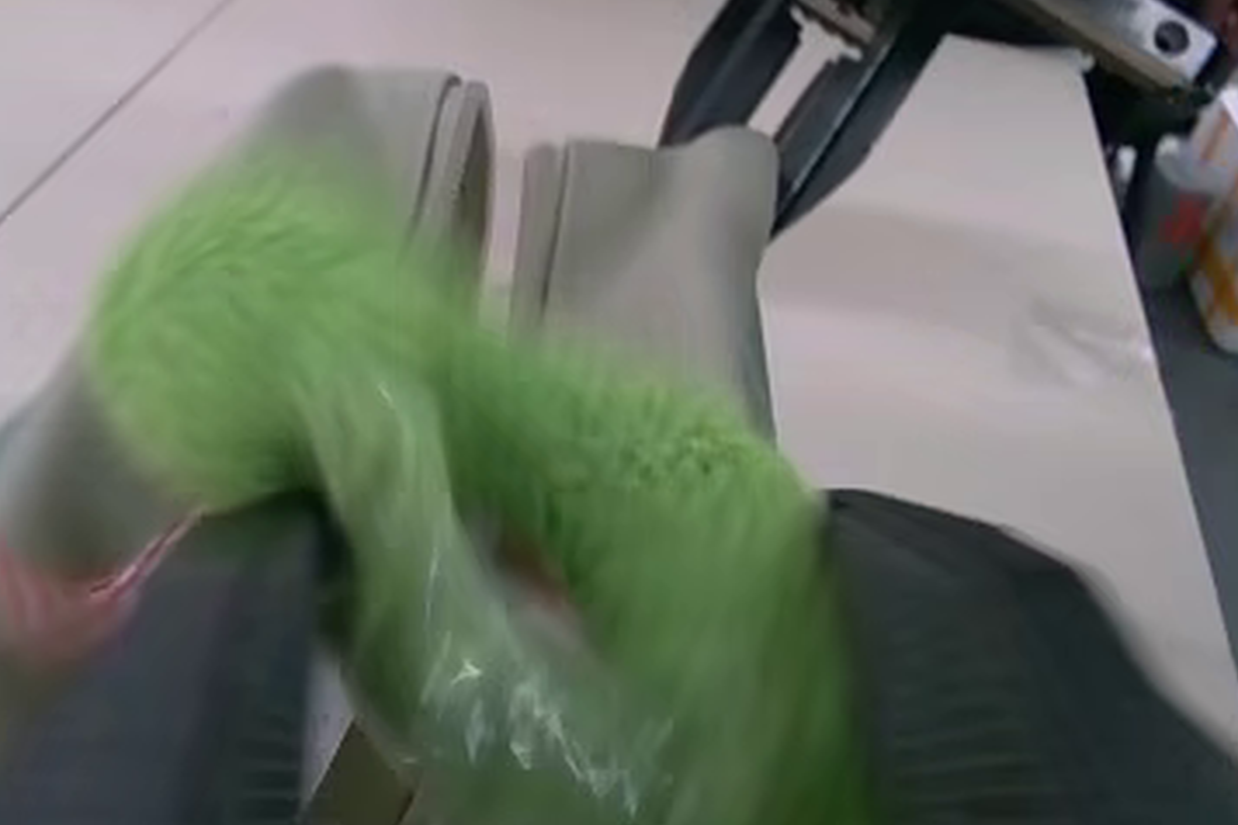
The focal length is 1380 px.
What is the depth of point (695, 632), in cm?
10.0
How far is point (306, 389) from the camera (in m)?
0.10
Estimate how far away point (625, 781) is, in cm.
9.8
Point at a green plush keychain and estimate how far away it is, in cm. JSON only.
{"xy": [646, 757], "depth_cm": 9.8}
